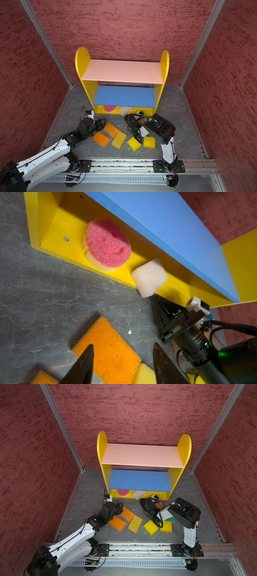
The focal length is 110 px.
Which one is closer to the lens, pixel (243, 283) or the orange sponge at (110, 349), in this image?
orange sponge at (110, 349)

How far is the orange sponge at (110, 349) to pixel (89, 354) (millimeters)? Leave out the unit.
120

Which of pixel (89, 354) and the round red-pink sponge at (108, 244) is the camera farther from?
round red-pink sponge at (108, 244)

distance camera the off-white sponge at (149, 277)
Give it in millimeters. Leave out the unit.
283

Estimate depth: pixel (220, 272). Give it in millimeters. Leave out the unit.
293

